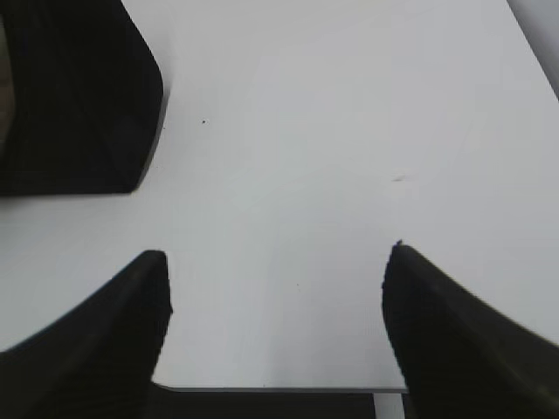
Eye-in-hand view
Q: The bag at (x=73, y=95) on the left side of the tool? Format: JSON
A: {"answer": true}
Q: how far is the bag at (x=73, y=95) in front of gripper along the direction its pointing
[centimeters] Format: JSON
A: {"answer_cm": 24.3}
